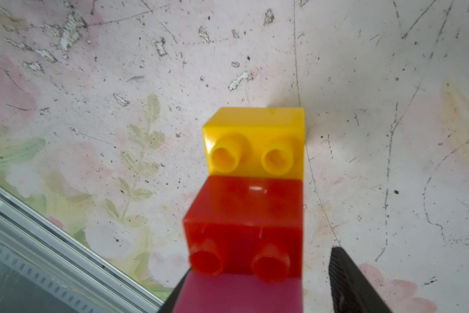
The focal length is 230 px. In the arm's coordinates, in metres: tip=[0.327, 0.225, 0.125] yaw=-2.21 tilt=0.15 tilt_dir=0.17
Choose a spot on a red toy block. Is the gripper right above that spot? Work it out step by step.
Red toy block: pixel (243, 218)
Going straight down, the gripper lands at: (284, 146)
Gap right in the image ≈ -0.005 m
Gap up in the image ≈ 0.040 m, ignoring height (the point only appears below the landing spot because of the viewpoint)
Image right, in the arm's axes = (cos(yaw), sin(yaw)) = (cos(-2.21), sin(-2.21)) = (-0.597, -0.803)
Image up, in the arm's axes = (-sin(yaw), cos(yaw)) = (0.803, -0.597)
Move = gap right × image right + gap up × image up = -0.005 × (-0.597, -0.803) + 0.040 × (0.803, -0.597) = (0.035, -0.020) m
New position = tip + move = (0.327, 0.225) + (0.035, -0.020) = (0.362, 0.205) m
Distance to move = √(0.035² + (-0.020)²) = 0.040 m
Lined up (within 0.02 m)? 0.040 ≥ 0.02, so no
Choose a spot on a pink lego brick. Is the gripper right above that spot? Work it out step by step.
Pink lego brick: pixel (229, 309)
Going straight down, the gripper lands at: (284, 146)
Gap right in the image ≈ -0.007 m
Gap up in the image ≈ 0.022 m, ignoring height (the point only appears below the landing spot because of the viewpoint)
Image right, in the arm's axes = (cos(yaw), sin(yaw)) = (cos(-2.21), sin(-2.21)) = (-0.597, -0.803)
Image up, in the arm's axes = (-sin(yaw), cos(yaw)) = (0.803, -0.597)
Move = gap right × image right + gap up × image up = -0.007 × (-0.597, -0.803) + 0.022 × (0.803, -0.597) = (0.022, -0.008) m
New position = tip + move = (0.327, 0.225) + (0.022, -0.008) = (0.349, 0.217) m
Distance to move = √(0.022² + (-0.008)²) = 0.023 m
Lined up (within 0.02 m)? 0.023 ≥ 0.02, so no
